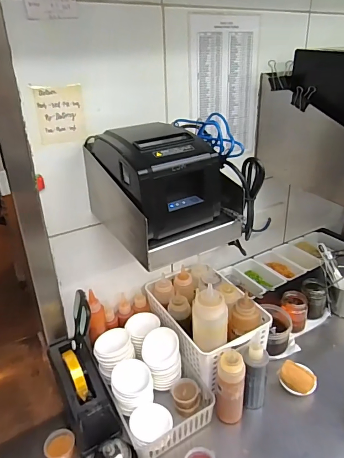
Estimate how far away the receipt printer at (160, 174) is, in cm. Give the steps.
Edges: (84, 164), (220, 164)
Physical size ≈ 22.3 cm
Apparent size = 220 - 84 = 136 px
Focal length ≈ 350 px
Distance = focal length · physical size / apparent size = 350 · 22.3 / 136 = 57.4 cm
